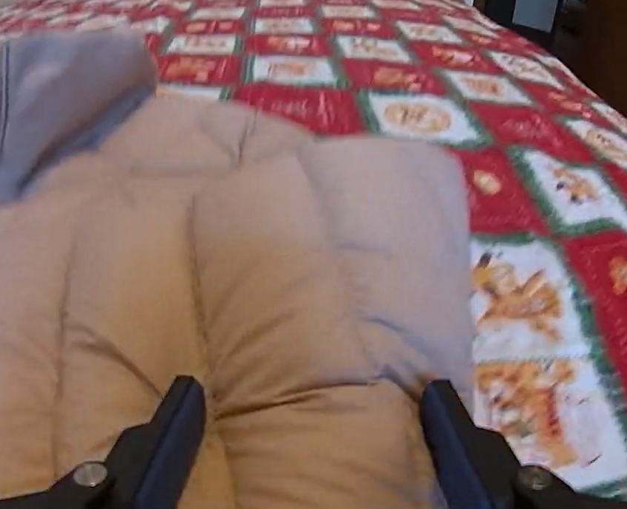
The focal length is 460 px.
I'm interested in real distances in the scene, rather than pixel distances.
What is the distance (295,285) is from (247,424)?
0.041 meters

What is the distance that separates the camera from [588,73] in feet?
7.012

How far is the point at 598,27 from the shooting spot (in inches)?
76.69

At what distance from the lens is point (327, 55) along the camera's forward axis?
1.445 feet

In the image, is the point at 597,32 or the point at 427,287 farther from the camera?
the point at 597,32

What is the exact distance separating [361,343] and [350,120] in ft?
0.781

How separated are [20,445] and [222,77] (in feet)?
1.146

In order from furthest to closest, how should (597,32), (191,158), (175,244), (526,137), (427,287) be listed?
(597,32)
(526,137)
(191,158)
(175,244)
(427,287)

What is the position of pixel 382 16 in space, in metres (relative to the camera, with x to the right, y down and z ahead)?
(0.102, -0.350, 0.596)

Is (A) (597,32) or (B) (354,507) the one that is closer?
(B) (354,507)

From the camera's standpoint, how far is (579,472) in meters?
0.129

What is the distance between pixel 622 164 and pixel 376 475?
357mm

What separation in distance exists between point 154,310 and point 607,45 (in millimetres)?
2700

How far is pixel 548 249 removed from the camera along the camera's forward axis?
0.721 feet

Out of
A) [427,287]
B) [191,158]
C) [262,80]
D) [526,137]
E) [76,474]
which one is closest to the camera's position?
[76,474]

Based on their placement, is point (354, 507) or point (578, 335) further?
point (578, 335)

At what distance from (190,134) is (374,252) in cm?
15.4

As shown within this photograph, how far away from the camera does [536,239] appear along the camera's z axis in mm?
225

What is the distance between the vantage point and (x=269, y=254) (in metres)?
0.135

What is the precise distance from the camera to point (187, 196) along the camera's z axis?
18.1 cm

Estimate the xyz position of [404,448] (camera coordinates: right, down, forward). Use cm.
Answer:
(2.1, 4.5, 9.7)

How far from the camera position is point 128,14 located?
617mm

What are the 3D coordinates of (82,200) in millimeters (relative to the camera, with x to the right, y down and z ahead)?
(-107, -26, 191)
